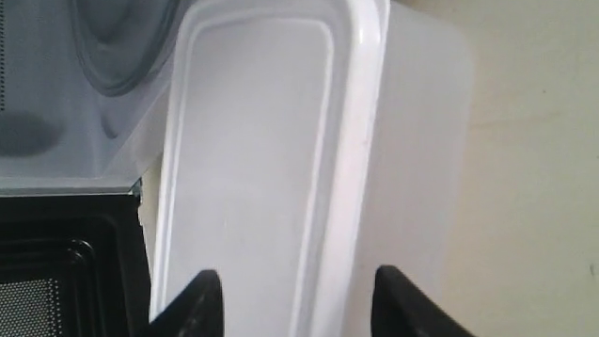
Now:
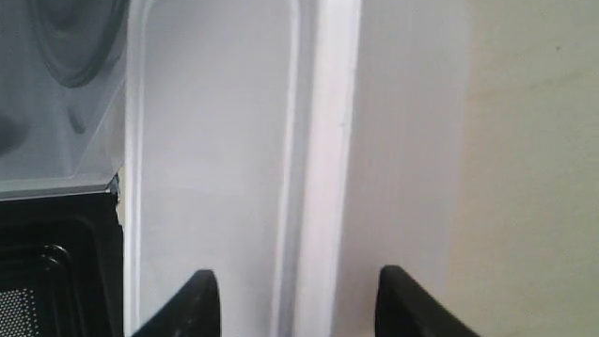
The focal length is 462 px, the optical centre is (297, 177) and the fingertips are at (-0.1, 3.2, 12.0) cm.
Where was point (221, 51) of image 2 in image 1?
[262, 76]
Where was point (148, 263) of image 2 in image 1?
[177, 256]
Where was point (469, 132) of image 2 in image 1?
[468, 156]
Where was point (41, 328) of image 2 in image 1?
[63, 316]
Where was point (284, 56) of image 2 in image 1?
[318, 86]
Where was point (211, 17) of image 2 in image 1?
[255, 47]
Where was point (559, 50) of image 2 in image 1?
[544, 93]
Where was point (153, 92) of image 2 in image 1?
[195, 106]
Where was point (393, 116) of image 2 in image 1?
[404, 139]
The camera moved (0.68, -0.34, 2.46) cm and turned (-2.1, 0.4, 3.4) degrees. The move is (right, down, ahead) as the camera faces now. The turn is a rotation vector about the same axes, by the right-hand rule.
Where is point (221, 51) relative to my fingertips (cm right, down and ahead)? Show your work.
Match in image 1: (262, 76)
Lens distortion: small
With the camera's turn undone = (262, 76) rotated by (2.1, -0.4, -3.4) degrees = (252, 60)
Shift in x = 252 - 221 = 31 px
Pixels from centre = 252 - 297 = -45 px
Depth = (focal length · move right - pixels from centre · move ahead) / shift = (462 · 0.68 - (-45) · 2.46) / 31 = (314.16 - (-110.7)) / 31 = 424.86 / 31 = 13.7 cm
Right of the camera = (x - centre x) · depth / focal length = (221 - 297) · 13.7 / 462 = -2.3 cm
Down from the camera = (y - centre y) · depth / focal length = (51 - 177) · 13.7 / 462 = -3.7 cm
From the fingertips = (right, down, depth) - fingertips = (-2.3, -3.7, 13.7) - (-0.1, 3.2, 12.0) = (-2.2, -6.9, 1.7) cm
If I closed now, would that point be between the fingertips? no
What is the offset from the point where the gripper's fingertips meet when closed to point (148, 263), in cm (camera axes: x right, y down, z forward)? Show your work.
Match in image 1: (177, 256)
Lens distortion: small
With the camera's turn undone = (177, 256) rotated by (2.1, -0.4, -3.4) degrees = (179, 246)
Shift in x = 179 - 148 = 31 px
Pixels from centre = 179 - 297 = -118 px
Depth = (focal length · move right - pixels from centre · move ahead) / shift = (462 · 0.68 - (-118) · 2.46) / 31 = (314.16 - (-290.28)) / 31 = 604.44 / 31 = 19.5 cm
Right of the camera = (x - centre x) · depth / focal length = (148 - 297) · 19.5 / 462 = -6.3 cm
Down from the camera = (y - centre y) · depth / focal length = (263 - 177) · 19.5 / 462 = 3.6 cm
From the fingertips = (right, down, depth) - fingertips = (-6.3, 3.6, 19.5) - (-0.1, 3.2, 12.0) = (-6.2, 0.4, 7.5) cm
If I closed now, would that point be between the fingertips? no
